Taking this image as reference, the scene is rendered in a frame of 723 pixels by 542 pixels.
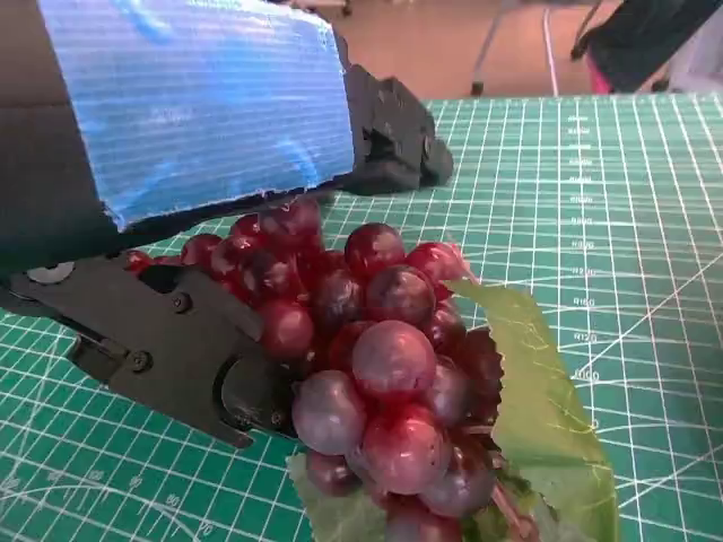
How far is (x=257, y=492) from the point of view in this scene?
0.125 metres

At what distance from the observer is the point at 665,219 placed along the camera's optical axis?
0.581 feet

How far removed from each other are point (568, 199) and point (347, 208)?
0.333 ft

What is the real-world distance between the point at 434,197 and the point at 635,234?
86 mm

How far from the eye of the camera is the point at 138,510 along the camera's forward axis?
0.127 meters

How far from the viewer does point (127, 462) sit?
0.455ft

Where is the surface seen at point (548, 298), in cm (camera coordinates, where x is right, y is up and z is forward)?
(6.8, -0.9, 15.9)

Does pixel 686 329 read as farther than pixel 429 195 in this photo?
No

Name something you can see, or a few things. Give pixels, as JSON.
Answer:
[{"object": "grapes", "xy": [379, 363]}]

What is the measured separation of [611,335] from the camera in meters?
0.144

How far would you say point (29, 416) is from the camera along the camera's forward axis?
0.519 ft

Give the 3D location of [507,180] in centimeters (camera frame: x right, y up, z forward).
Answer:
(7.1, 4.5, 21.4)

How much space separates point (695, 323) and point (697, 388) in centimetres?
2.6

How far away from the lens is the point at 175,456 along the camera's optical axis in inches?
5.41

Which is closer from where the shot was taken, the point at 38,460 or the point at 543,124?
the point at 38,460

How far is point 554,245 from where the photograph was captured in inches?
6.97

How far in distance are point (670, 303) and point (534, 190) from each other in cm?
7.8
